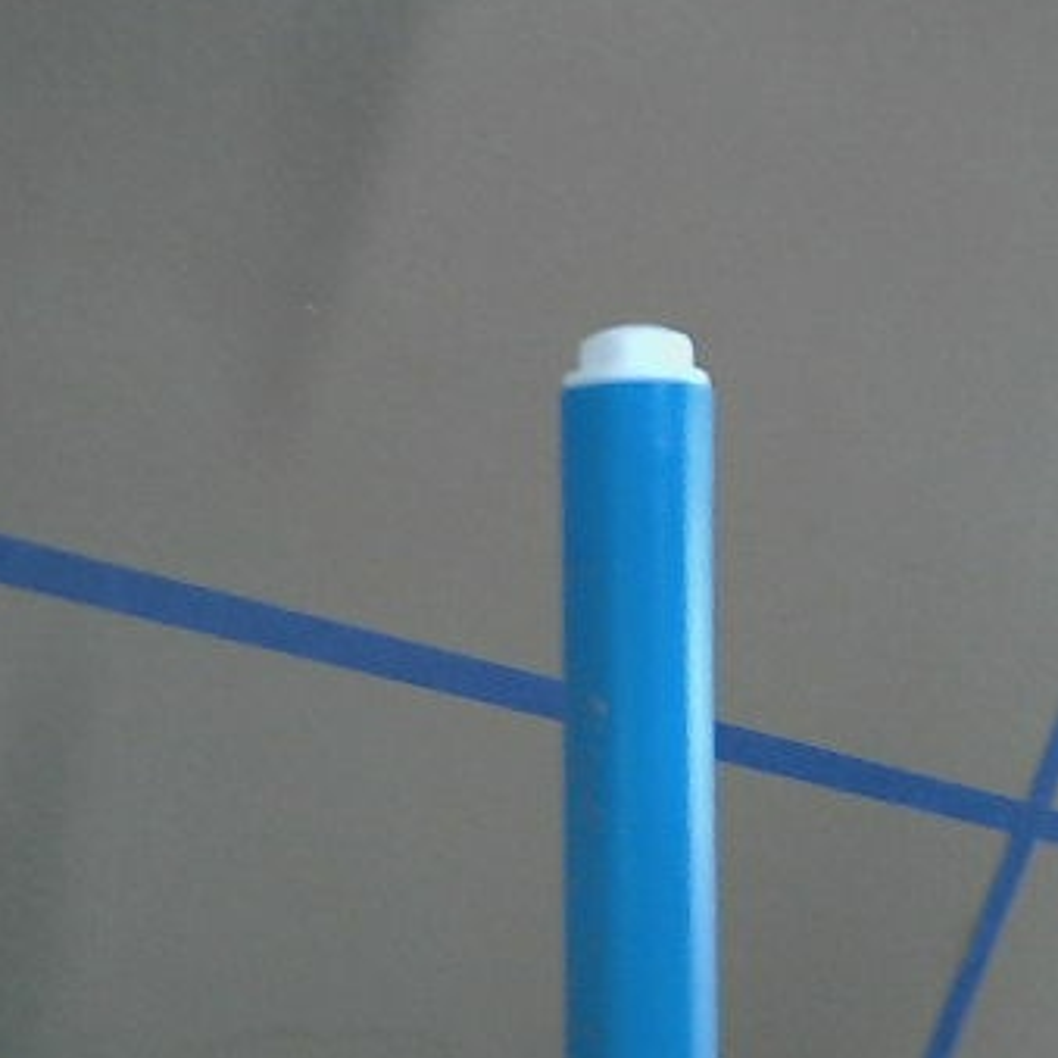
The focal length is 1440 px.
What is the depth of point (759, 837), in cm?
38.2
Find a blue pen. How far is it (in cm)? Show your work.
Pixel: (631, 404)
Opposite edges: (565, 779), (708, 778)
Span in the image = sqrt((708 - 565)^2 + (779 - 778)^2) = 143 px
Real span: about 1.3 cm
Depth = focal length * real span / span in the image = 1440 * 1.3 / 143 = 13.1 cm
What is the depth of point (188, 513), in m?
0.309
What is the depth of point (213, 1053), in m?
0.333
